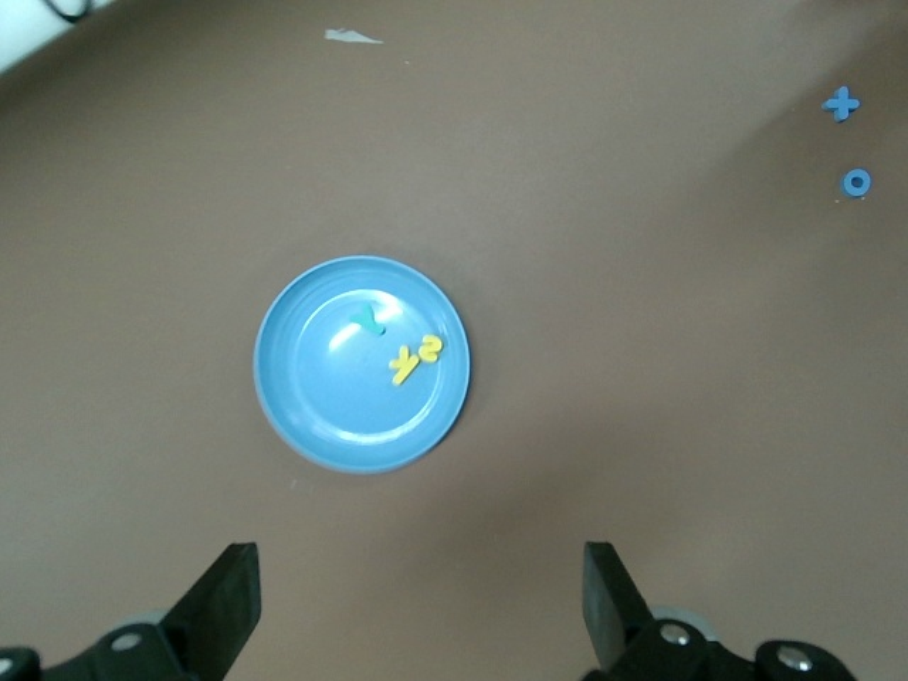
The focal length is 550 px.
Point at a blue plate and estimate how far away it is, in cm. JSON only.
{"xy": [345, 319], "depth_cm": 51.8}
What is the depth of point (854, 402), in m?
0.521
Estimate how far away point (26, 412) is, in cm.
53.1
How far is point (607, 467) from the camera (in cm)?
52.5
